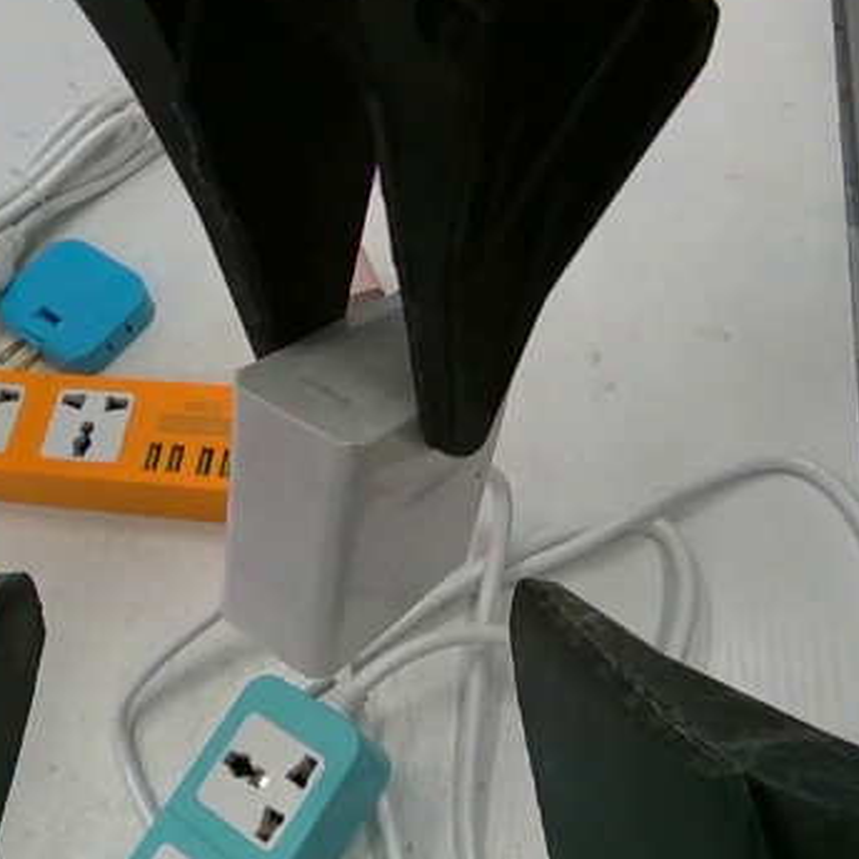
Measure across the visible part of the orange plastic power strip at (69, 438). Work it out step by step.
True size ≈ 5.4 cm
Opposite edges: (63, 504), (75, 377)
Size in pixels = √((75 - 63)² + (504 - 377)²) = 128 px
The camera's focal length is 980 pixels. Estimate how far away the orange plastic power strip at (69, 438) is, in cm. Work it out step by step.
Depth = focal length × true size / size in pixels = 980 × 5.4 / 128 = 41.3 cm
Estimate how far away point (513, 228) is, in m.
0.142
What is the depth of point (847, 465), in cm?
38.6
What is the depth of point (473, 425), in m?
0.160
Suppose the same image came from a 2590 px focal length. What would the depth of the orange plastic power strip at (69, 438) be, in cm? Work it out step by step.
Depth = focal length × true size / size in pixels = 2590 × 5.4 / 128 = 109.3 cm
